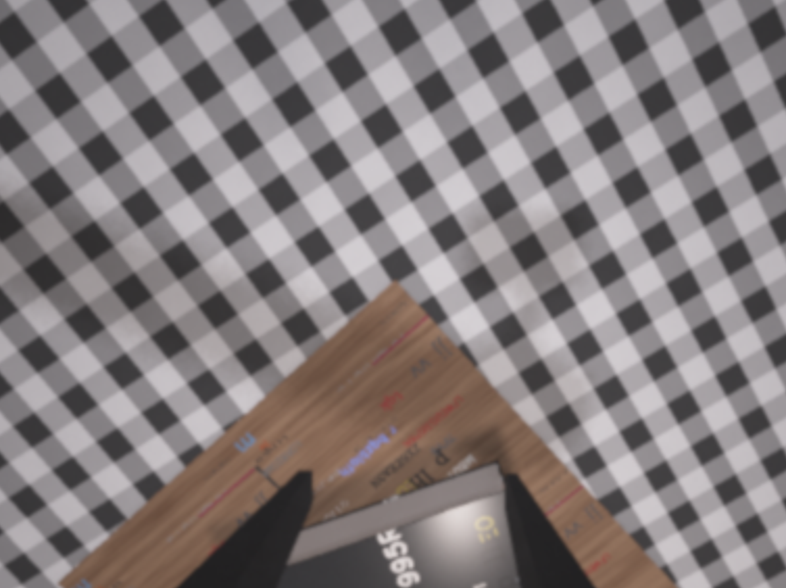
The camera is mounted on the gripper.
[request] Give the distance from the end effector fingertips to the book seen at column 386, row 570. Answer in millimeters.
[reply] 155 mm.
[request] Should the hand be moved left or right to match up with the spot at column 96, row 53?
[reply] Left.
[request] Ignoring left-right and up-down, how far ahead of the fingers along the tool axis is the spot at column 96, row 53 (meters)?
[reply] 0.122 m.
